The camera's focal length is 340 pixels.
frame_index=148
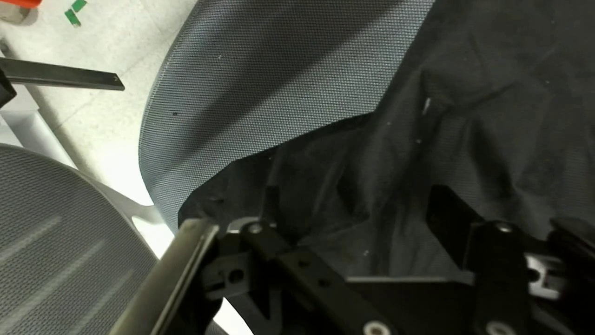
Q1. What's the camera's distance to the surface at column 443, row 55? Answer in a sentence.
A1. The camera is 14.9 centimetres from the surface at column 443, row 55.

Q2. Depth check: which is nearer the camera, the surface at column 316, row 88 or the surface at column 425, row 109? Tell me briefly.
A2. The surface at column 425, row 109 is closer.

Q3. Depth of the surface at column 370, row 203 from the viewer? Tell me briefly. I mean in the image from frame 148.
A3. Around 16.7 centimetres.

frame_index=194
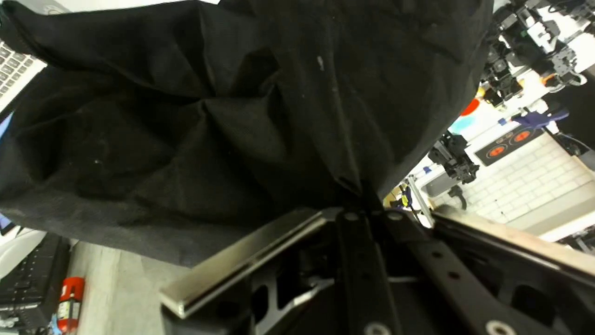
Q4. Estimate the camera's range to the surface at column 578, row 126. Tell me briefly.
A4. About 118.9 centimetres from the camera.

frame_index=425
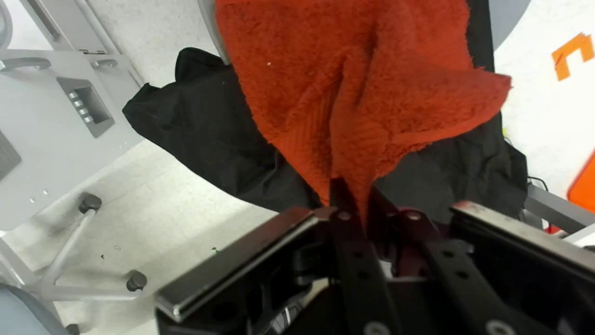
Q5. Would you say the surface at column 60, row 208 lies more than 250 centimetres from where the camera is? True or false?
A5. false

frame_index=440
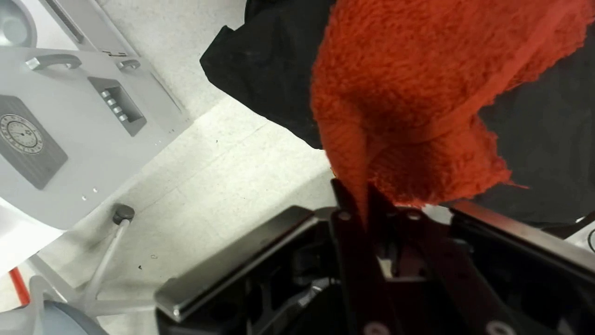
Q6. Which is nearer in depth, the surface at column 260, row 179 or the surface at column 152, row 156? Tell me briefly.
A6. Looks like the surface at column 152, row 156.

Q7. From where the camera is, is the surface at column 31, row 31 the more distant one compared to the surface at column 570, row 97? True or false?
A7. true

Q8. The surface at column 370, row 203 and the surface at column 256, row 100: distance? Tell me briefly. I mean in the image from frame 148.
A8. Around 19.9 centimetres, point to point.

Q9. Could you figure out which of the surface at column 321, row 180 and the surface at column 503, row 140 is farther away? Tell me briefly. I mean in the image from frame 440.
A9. The surface at column 321, row 180 is deeper.

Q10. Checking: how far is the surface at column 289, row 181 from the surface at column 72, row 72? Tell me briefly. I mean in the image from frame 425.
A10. I'd say 71.0 centimetres.

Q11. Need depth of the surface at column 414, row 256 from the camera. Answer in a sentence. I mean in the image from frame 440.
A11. The camera is 10.8 centimetres from the surface at column 414, row 256.

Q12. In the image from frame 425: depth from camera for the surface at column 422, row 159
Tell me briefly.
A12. Looks like 27.6 centimetres.

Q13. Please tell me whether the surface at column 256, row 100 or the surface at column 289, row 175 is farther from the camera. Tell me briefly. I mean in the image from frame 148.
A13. Looks like the surface at column 256, row 100.

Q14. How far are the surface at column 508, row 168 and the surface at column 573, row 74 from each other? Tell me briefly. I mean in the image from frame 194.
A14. That's roughly 53.2 centimetres.

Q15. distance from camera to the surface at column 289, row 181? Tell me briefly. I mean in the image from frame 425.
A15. The surface at column 289, row 181 sits about 23.4 centimetres away.

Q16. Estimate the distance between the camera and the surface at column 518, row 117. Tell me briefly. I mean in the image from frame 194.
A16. That's 124.7 centimetres.

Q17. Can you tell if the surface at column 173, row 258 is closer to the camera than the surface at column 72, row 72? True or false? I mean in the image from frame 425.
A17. false

